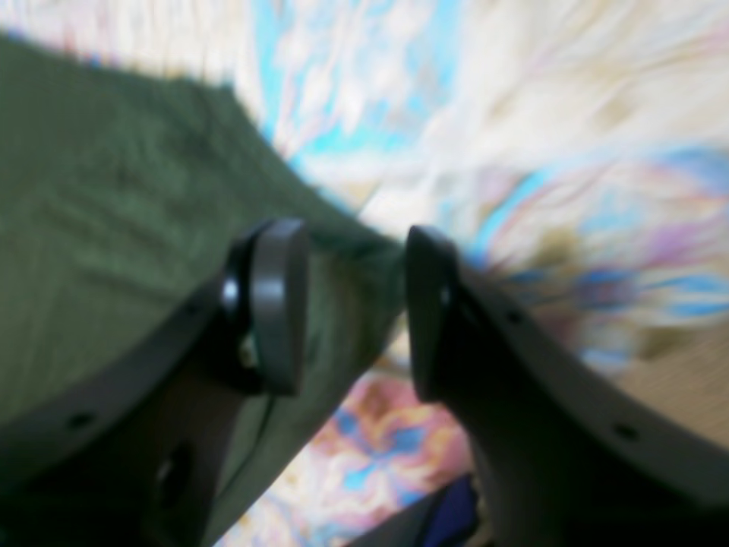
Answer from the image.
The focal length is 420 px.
- How far does the camera sit from point 375,303?
- Approximately 7.0 in
- How far away from the viewer does point 520,185 sit?
- Approximately 5.7 in
- Estimate the distance from the camera to point 87,178.
- Approximately 9.8 in
- closest to cam between point 203,413 and point 609,376?
- Point 203,413
